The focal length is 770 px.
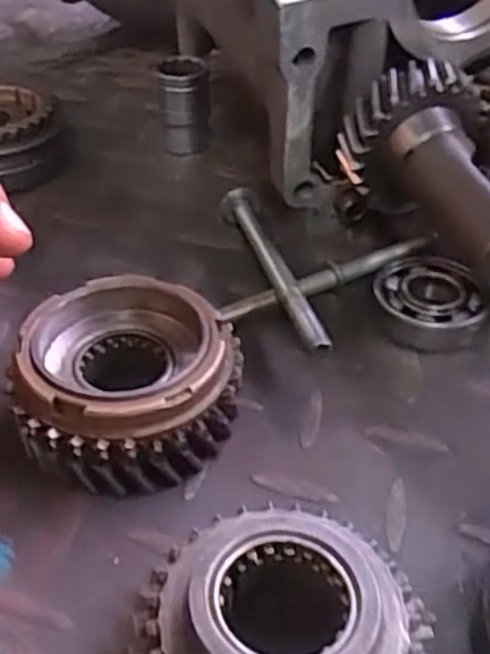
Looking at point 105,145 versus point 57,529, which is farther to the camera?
point 105,145

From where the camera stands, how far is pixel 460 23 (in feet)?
0.90

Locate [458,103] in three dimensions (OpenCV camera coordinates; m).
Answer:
(0.071, -0.074, 0.260)

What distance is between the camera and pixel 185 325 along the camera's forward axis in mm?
237

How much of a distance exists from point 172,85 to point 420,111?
0.13 m

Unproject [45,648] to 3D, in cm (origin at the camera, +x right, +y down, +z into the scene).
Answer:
(-4.7, 7.5, 17.6)

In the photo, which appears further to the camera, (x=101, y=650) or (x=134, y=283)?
(x=134, y=283)

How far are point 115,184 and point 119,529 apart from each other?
0.19 m

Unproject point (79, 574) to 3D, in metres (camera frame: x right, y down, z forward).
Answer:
(-0.042, 0.062, 0.191)

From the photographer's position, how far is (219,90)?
368mm

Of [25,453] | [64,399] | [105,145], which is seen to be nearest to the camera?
[64,399]

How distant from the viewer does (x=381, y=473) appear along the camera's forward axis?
217 millimetres

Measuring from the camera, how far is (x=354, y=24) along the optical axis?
0.24 meters

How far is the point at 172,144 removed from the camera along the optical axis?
0.36 meters

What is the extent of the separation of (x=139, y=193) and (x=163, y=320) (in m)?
0.12

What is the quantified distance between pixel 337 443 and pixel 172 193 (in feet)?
0.51

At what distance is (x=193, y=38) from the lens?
1.293 feet

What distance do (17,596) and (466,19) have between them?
23.6 centimetres

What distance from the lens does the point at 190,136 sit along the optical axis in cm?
35.8

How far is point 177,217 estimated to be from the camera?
32.0 cm

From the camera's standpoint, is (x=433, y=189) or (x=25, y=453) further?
(x=433, y=189)

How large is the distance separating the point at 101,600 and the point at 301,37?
174mm

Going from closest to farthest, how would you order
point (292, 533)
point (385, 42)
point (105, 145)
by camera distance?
point (292, 533), point (385, 42), point (105, 145)
